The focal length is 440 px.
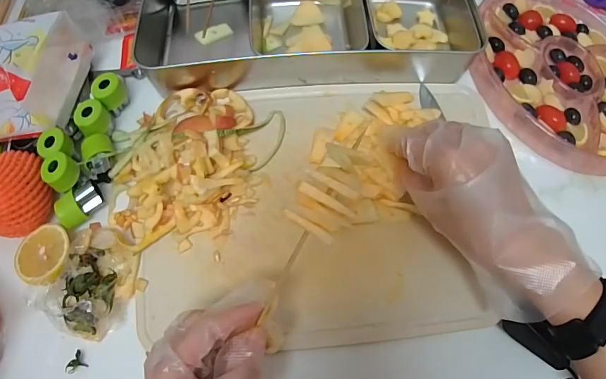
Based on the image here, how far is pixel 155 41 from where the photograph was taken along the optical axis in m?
0.442

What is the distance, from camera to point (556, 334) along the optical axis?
27.0 centimetres

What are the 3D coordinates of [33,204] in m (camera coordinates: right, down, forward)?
(-0.241, 0.004, 0.334)

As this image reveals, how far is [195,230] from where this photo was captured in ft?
1.171

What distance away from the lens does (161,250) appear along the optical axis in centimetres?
35.7

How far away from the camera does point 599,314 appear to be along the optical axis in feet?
0.788

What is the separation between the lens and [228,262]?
354mm

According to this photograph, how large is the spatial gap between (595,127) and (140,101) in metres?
0.481

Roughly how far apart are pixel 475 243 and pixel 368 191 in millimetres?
113

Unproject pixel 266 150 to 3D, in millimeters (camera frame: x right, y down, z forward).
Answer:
(-33, -35, 387)

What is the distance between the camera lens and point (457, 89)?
0.410 meters

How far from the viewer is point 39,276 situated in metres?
0.309

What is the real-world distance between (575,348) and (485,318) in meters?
0.087

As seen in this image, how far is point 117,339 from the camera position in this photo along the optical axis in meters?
0.333

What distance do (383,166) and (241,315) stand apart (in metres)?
0.181

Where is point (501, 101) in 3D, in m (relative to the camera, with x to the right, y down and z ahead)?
(0.196, -0.094, 0.399)

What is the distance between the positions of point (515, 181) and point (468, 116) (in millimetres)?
139
